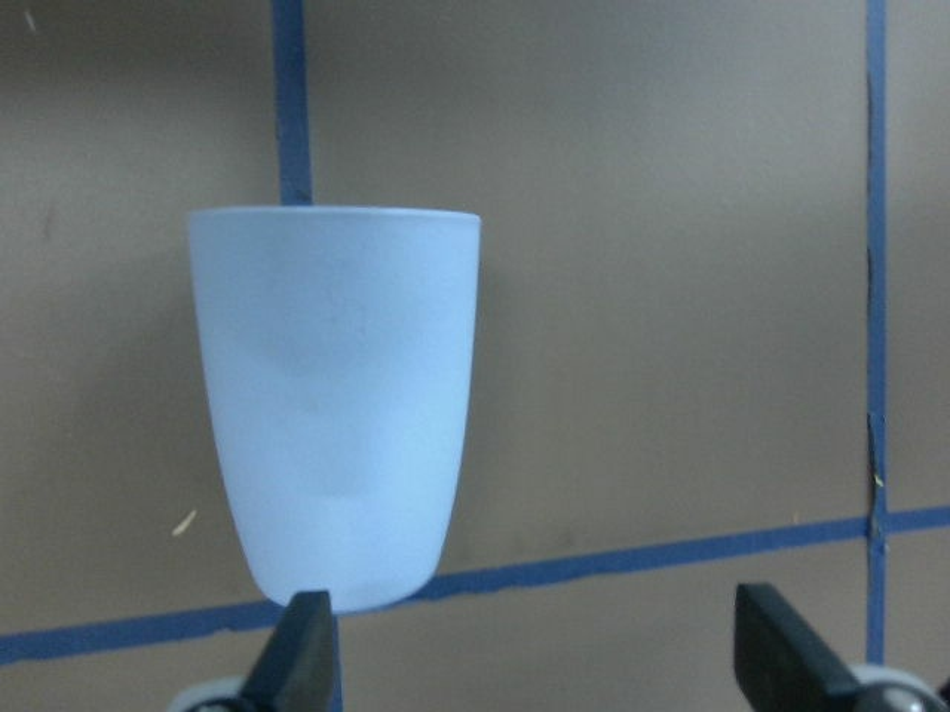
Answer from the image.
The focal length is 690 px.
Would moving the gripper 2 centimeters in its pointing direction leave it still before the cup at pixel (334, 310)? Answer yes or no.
No.

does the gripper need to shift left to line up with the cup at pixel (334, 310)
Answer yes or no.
Yes.

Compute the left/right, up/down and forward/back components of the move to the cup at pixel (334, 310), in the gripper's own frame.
Left: 4.6 centimeters, up: 6.8 centimeters and forward: 0.9 centimeters.

